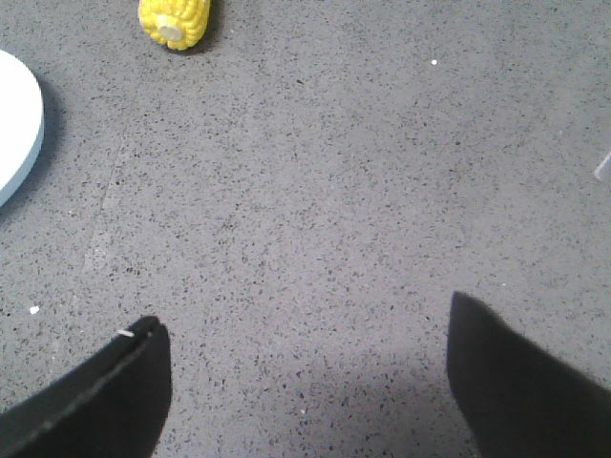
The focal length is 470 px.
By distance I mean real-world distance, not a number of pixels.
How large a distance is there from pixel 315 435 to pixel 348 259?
3.94 inches

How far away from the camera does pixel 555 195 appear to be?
30.9 centimetres

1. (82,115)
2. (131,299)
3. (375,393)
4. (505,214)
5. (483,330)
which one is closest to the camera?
(483,330)

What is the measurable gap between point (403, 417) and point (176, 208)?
18.4 cm

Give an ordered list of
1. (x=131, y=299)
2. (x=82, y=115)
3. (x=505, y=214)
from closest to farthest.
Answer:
(x=131, y=299), (x=505, y=214), (x=82, y=115)

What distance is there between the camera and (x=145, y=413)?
100 millimetres

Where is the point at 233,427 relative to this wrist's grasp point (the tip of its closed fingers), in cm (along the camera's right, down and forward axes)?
(-3.8, 7.5, 12.5)

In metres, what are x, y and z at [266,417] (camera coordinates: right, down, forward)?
(-0.018, 0.103, 0.244)

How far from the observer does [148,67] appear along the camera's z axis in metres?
0.374

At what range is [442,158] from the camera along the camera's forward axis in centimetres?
32.5

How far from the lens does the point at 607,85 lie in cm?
35.8

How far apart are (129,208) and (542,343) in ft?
0.855

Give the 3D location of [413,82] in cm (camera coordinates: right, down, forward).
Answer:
(8.5, -10.4, 36.2)

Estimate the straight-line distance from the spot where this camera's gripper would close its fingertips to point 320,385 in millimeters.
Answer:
146

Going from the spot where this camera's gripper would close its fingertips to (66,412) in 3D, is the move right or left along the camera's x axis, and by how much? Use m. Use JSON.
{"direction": "left", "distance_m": 0.040}

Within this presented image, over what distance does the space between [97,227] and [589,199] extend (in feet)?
1.039

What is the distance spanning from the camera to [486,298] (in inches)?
10.80

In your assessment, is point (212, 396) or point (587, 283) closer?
point (212, 396)

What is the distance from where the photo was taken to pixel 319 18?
401 millimetres

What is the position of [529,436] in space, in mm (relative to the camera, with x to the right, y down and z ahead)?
(39, 37, 81)

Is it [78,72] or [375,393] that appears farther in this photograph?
[78,72]

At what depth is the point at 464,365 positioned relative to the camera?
4.24 inches

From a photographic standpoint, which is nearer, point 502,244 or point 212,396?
point 212,396

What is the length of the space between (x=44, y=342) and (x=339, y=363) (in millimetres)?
164

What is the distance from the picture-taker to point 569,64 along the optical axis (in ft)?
1.213

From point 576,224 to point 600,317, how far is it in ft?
0.197

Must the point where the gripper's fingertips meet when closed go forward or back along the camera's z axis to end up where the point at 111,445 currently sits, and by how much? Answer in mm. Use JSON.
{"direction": "back", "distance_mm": 31}
